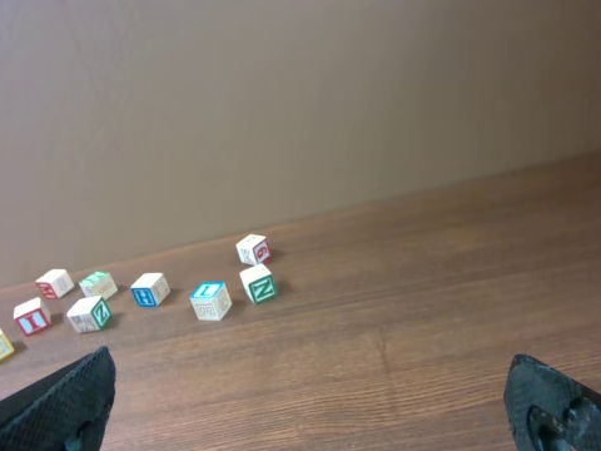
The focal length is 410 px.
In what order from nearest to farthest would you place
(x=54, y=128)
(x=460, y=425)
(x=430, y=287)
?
(x=460, y=425), (x=430, y=287), (x=54, y=128)

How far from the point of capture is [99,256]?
0.66 metres

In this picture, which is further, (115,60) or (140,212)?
(140,212)

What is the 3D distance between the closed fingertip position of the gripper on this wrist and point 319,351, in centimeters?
28.2

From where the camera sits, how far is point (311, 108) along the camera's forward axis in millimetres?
566

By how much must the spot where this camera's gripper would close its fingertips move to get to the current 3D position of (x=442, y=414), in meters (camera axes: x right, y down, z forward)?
(0.098, 0.098, 0.187)

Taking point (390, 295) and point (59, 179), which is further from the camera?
point (59, 179)

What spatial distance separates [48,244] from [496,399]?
25.64 inches

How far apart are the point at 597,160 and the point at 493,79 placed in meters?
0.20

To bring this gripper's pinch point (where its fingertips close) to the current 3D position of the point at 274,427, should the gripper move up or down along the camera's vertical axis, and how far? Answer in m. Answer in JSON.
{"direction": "down", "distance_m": 0.117}

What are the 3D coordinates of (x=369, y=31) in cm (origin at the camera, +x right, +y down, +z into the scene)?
(9.1, -25.2, 52.5)

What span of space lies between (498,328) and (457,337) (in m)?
0.04

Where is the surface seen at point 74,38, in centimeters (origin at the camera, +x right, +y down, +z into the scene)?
(-28.6, -23.7, 51.6)

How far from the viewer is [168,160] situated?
592 mm

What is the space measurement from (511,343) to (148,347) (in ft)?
1.14

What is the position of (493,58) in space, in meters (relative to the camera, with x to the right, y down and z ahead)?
(0.265, -0.229, 0.545)

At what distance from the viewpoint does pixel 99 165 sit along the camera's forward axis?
59.0 centimetres

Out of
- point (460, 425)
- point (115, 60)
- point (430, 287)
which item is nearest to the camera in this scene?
point (460, 425)

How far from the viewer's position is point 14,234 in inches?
24.92

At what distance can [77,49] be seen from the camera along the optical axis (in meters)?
0.52

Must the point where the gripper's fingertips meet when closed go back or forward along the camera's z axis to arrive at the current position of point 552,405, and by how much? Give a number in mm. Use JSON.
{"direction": "back", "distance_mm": 19}

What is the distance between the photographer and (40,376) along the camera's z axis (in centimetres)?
42.9

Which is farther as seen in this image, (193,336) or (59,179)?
(59,179)

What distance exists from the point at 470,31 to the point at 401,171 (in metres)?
0.21

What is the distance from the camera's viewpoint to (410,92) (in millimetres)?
560

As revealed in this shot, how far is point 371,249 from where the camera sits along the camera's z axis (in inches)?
19.84

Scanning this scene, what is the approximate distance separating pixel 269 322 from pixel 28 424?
1.177ft
